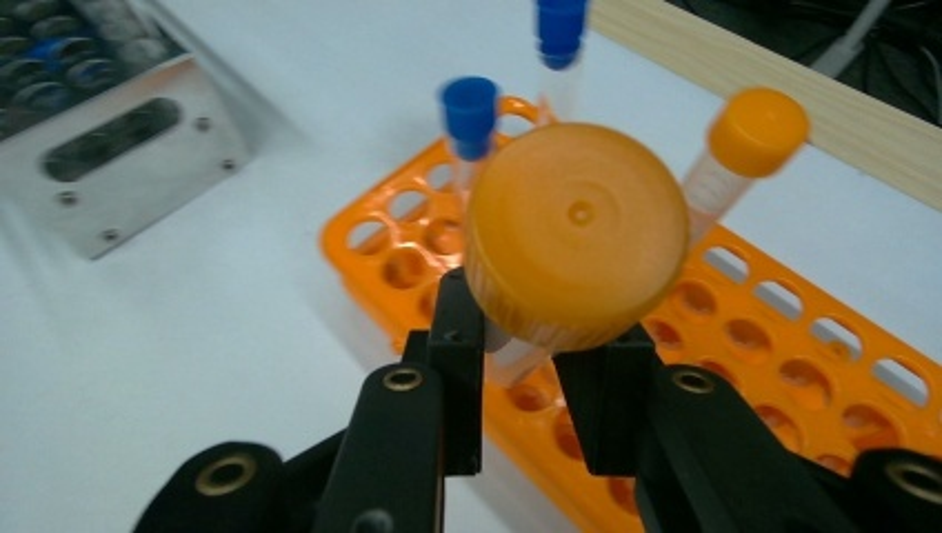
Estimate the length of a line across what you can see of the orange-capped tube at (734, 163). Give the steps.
Physical span: about 1.6 cm
Edges: (707, 136), (752, 181)
Apparent span = sqrt((752 - 707)^2 + (181 - 136)^2) = 64 px
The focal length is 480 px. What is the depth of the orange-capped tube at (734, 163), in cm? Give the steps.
Depth = focal length * physical span / apparent span = 480 * 1.6 / 64 = 12.0 cm
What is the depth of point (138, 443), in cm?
20.9
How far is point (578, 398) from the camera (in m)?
0.085
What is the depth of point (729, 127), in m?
0.117
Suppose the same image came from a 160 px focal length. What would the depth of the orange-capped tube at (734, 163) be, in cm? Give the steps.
Depth = focal length * physical span / apparent span = 160 * 1.6 / 64 = 4.0 cm
